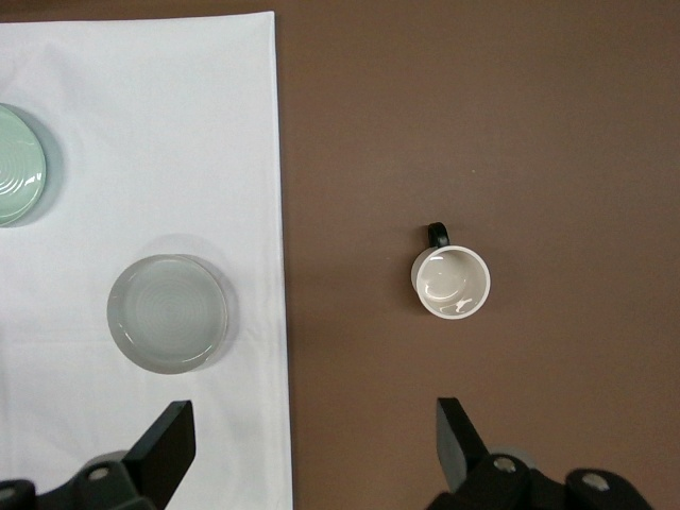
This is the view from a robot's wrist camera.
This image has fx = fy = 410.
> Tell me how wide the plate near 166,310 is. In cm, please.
18.0
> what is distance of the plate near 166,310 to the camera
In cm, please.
62.4
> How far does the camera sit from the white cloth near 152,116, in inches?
23.9
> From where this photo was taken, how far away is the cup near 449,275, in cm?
60.0
